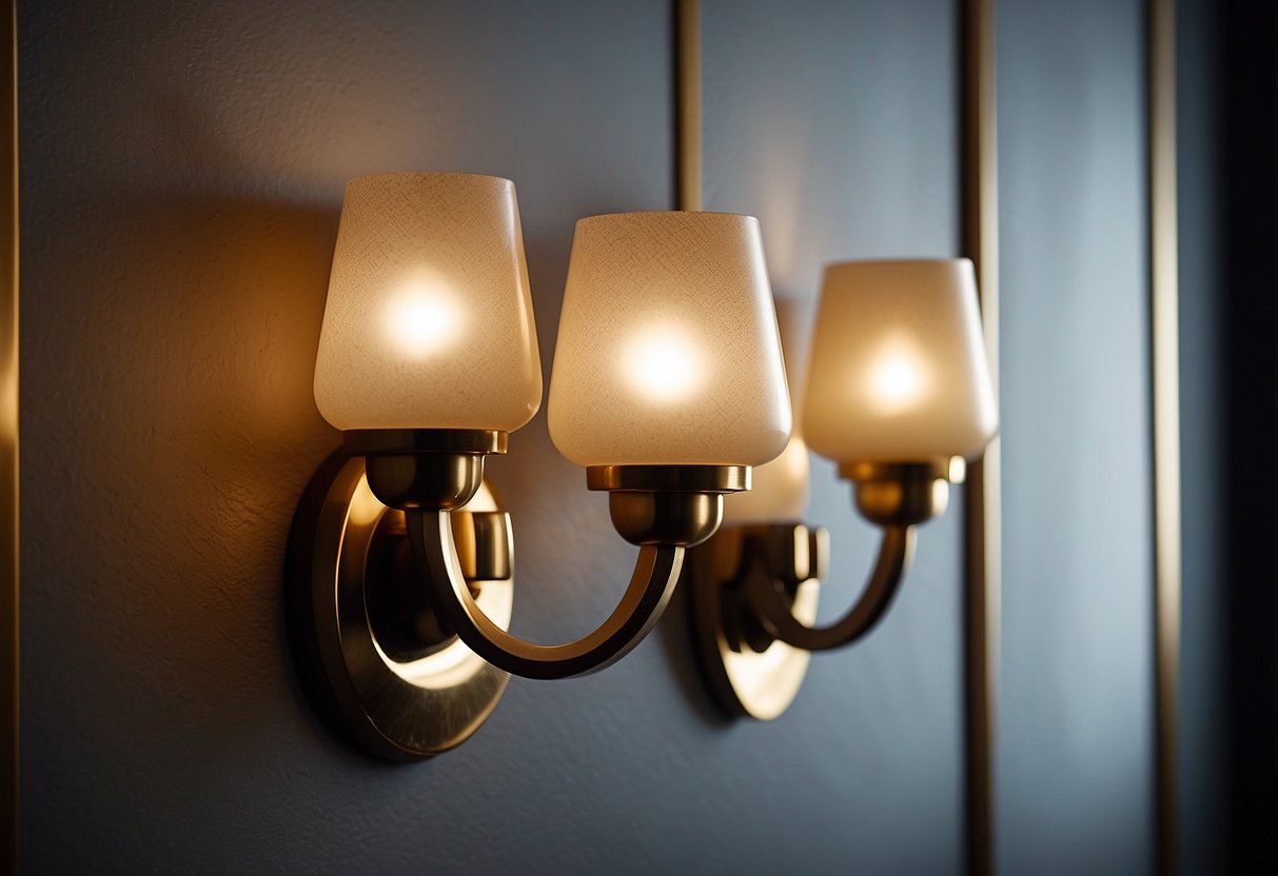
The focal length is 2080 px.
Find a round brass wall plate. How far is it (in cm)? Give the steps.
Location: (350, 641)
Edges: (310, 485), (435, 754)
Size in pixels = √((435 − 310)² + (754 − 485)²) = 297 px
Actual size ≈ 12.6 cm
Distance = focal length × actual size ÷ size in pixels = 2080 × 12.6 ÷ 297 = 88.2 cm
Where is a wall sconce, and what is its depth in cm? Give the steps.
Location: (461, 403)
Edges: (323, 710), (671, 215)
Size in pixels = √((671 − 323)² + (710 − 215)²) = 605 px
Actual size ≈ 25.5 cm
Distance = focal length × actual size ÷ size in pixels = 2080 × 25.5 ÷ 605 = 87.7 cm
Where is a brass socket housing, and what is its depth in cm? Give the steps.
Location: (667, 499)
Edges: (589, 488), (749, 488)
Size in pixels = 749 − 589 = 160 px
Actual size ≈ 6.8 cm
Distance = focal length × actual size ÷ size in pixels = 2080 × 6.8 ÷ 160 = 88.4 cm
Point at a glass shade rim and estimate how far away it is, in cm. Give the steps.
Location: (666, 214)
Edges: (576, 221), (757, 216)
Size in pixels = √((757 − 576)² + (221 − 216)²) = 181 px
Actual size ≈ 7.7 cm
Distance = focal length × actual size ÷ size in pixels = 2080 × 7.7 ÷ 181 = 88.5 cm
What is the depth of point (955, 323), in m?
1.08
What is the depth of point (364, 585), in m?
0.89
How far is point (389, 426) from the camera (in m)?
0.84
